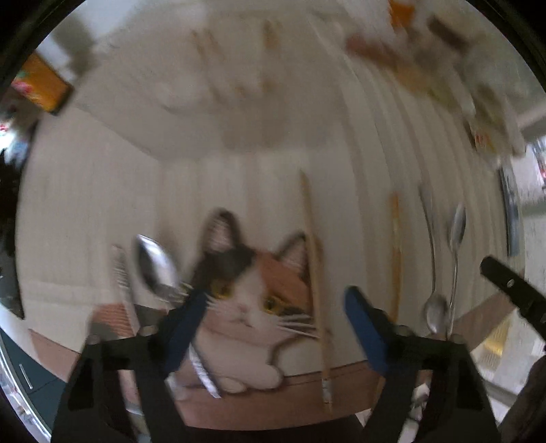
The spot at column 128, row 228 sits 0.156 metres from the camera.
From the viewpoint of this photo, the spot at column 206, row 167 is 0.165 metres away.
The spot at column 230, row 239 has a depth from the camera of 0.161 metres.
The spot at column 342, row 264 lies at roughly 0.164 metres from the camera.
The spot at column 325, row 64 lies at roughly 0.183 metres from the camera.
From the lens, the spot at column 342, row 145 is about 0.174 metres away.
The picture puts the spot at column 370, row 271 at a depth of 0.165 metres.
